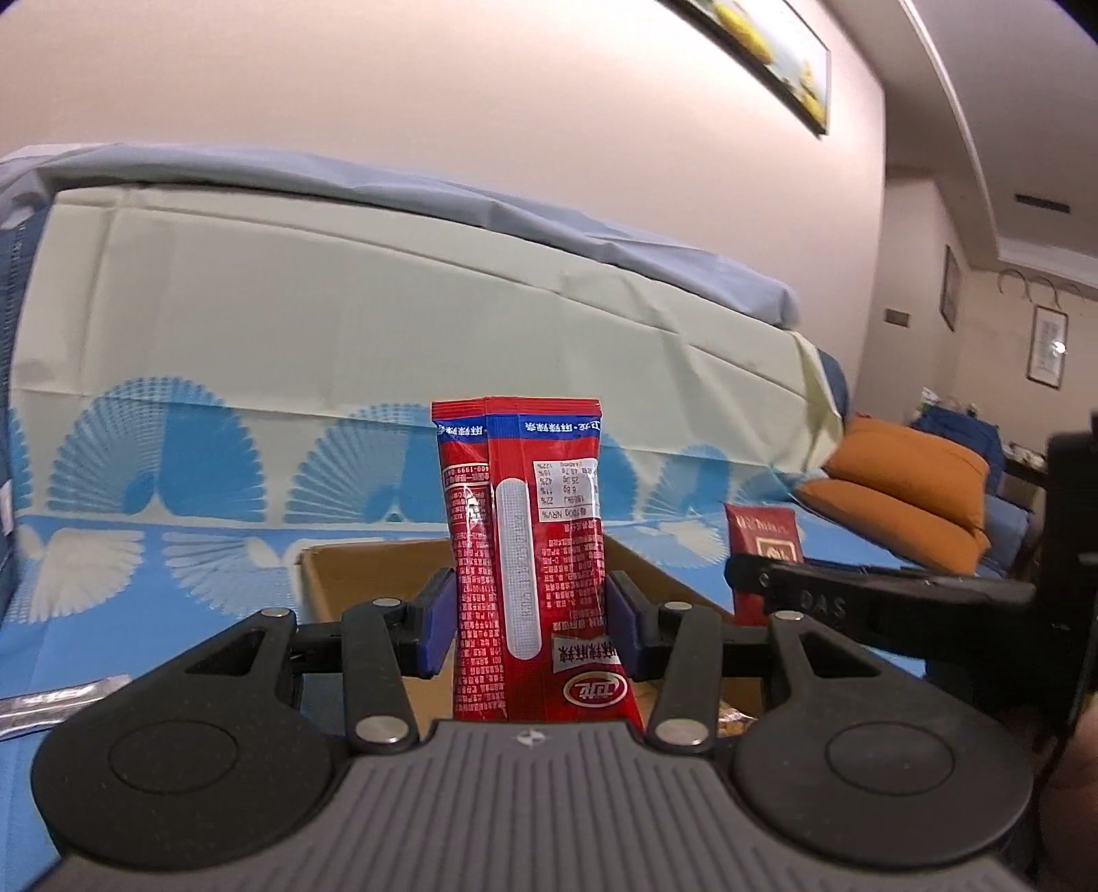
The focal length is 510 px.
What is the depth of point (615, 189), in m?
0.897
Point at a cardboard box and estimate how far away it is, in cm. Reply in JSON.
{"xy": [348, 574], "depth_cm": 36.5}
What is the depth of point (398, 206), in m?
0.600
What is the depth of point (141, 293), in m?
0.414
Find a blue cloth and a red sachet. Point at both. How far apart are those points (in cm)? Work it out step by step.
Blue cloth: at (962, 429), depth ≈ 206.2 cm
Red sachet: at (562, 670), depth ≈ 13.9 cm
Offset in the image plane ≈ 234.8 cm
Depth offset = 206.2 − 13.9 = 192.3 cm
Total distance = √(offset in the image plane² + depth offset²) = √(234.8² + 192.3²) = 303.5 cm
